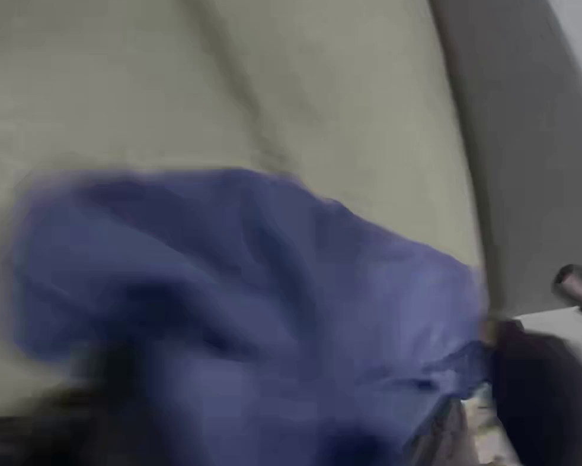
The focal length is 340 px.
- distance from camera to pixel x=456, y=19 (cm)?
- 101.5 cm, roughly.
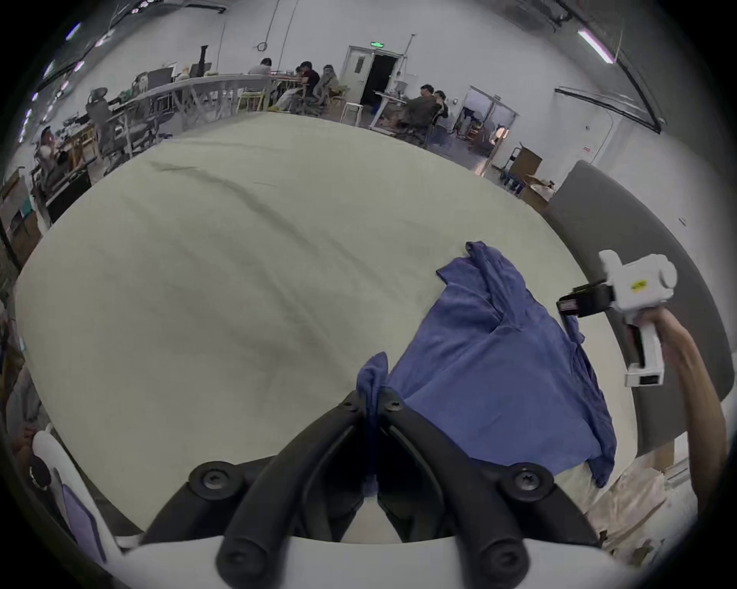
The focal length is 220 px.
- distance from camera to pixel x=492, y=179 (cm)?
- 409.4 cm, roughly.
